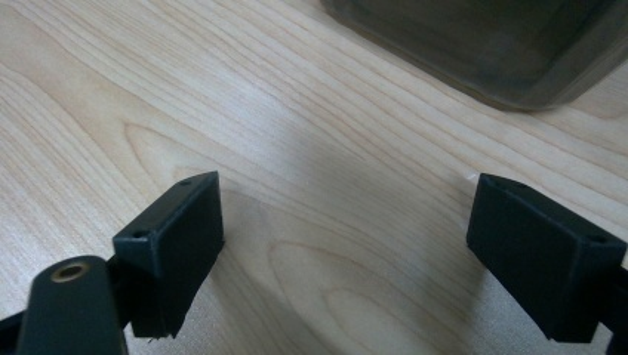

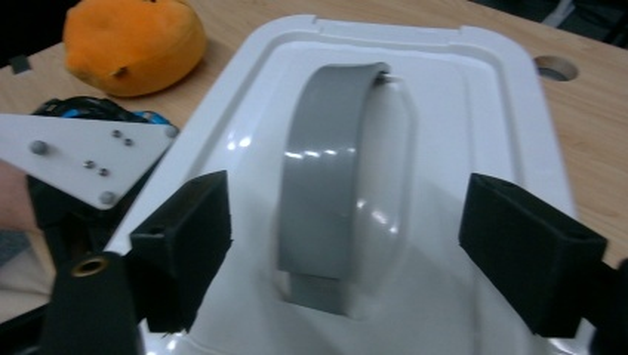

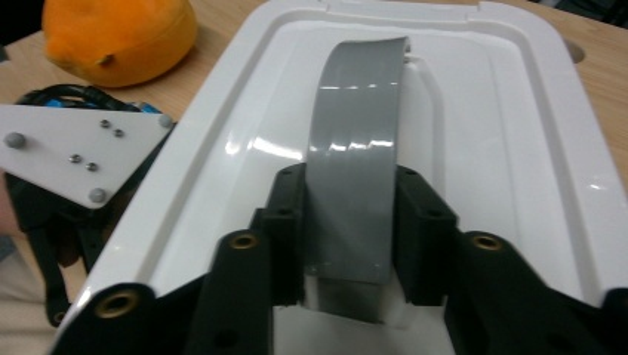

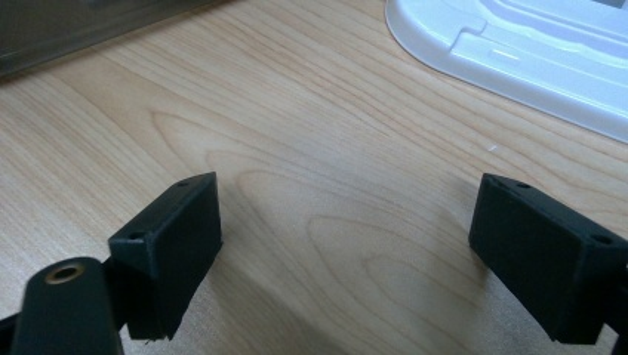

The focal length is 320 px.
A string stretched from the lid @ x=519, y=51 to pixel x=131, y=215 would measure 16 cm.
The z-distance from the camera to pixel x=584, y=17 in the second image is 161 cm.
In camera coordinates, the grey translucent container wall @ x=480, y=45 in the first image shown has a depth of 11 cm.
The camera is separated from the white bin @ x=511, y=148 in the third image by 16 cm.
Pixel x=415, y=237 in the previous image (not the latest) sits 8 cm from the camera.
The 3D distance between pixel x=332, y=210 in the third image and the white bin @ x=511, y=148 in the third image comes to 12 cm.
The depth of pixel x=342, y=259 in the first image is 10 cm.
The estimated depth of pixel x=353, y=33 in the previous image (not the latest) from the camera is 23 cm.
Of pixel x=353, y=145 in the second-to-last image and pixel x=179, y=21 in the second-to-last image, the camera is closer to pixel x=353, y=145 in the second-to-last image.
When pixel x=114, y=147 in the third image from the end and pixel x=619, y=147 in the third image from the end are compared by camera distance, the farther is pixel x=619, y=147 in the third image from the end.
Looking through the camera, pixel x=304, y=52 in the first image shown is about 14 cm away.
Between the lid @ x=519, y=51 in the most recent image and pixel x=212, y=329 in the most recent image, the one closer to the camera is pixel x=212, y=329 in the most recent image.
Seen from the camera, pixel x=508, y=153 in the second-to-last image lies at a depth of 16 cm.
